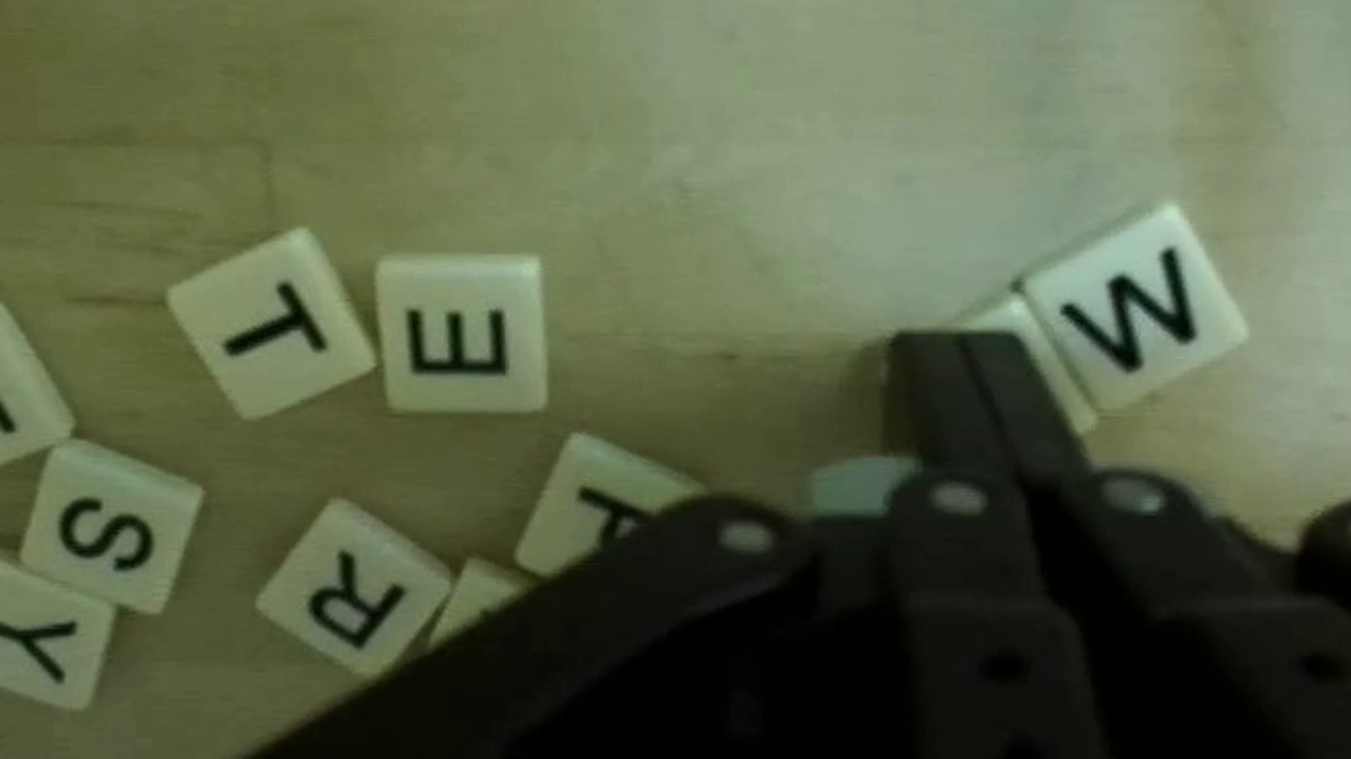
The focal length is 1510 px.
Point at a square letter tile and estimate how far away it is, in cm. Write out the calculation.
Location: (265, 310)
Edge pixels: (236, 255), (308, 399)
Size in pixels = sqrt((308 - 236)^2 + (399 - 255)^2) = 161 px
Real size ≈ 1.9 cm
Depth = focal length * real size / size in pixels = 1510 * 1.9 / 161 = 17.8 cm
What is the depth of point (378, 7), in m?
0.163
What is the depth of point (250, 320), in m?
0.177
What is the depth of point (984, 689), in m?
0.095
